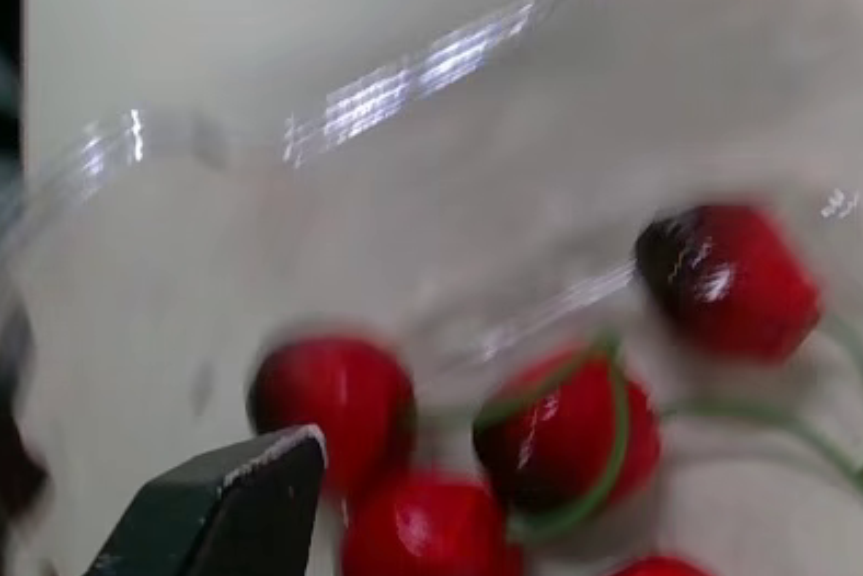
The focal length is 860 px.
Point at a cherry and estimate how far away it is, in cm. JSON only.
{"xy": [432, 557], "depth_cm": 13.8}
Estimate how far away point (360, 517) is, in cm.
14.4
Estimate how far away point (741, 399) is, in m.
0.160
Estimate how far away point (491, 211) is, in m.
0.173
